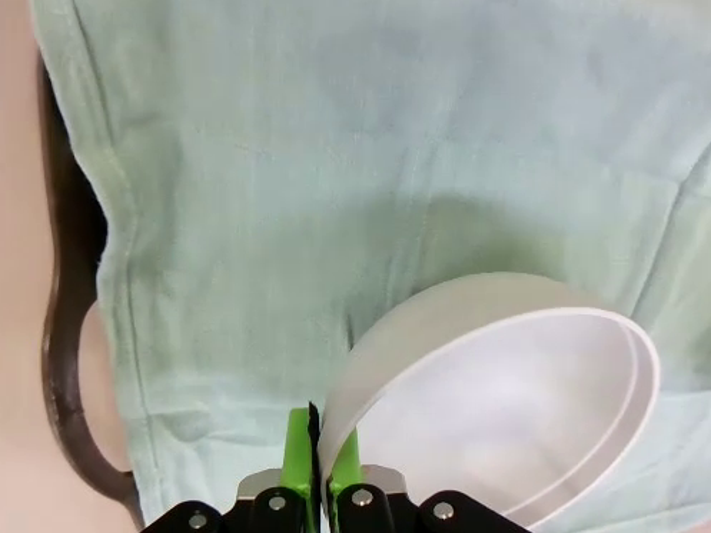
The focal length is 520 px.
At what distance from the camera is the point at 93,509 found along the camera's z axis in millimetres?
226

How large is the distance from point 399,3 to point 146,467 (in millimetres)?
190

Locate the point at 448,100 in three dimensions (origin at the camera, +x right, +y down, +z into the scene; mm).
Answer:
(26, -47, 141)

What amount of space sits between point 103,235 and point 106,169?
20 mm

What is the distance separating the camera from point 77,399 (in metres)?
0.147

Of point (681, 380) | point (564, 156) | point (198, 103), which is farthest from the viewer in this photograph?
point (681, 380)

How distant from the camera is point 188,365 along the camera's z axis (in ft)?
0.579

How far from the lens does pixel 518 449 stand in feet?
0.604

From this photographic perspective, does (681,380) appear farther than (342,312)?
Yes

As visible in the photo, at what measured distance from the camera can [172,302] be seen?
16.3 cm

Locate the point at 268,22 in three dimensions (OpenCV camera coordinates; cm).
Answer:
(-2.2, -6.3, 12.2)

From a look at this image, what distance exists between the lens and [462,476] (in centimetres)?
18.6

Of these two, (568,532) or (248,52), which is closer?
(248,52)

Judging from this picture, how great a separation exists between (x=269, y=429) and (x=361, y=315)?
0.213 ft

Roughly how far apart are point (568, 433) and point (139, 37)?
191mm

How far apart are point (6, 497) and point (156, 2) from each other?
0.855ft

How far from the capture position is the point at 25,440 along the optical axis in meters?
0.196

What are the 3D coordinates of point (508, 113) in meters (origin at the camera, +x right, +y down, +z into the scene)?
(0.045, -0.046, 0.145)

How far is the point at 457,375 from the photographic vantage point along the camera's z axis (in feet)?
0.574

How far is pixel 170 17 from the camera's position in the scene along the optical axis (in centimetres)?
11.2

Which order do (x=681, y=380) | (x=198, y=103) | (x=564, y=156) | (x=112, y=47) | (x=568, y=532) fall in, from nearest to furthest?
(x=112, y=47)
(x=198, y=103)
(x=564, y=156)
(x=681, y=380)
(x=568, y=532)

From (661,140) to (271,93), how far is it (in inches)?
5.11
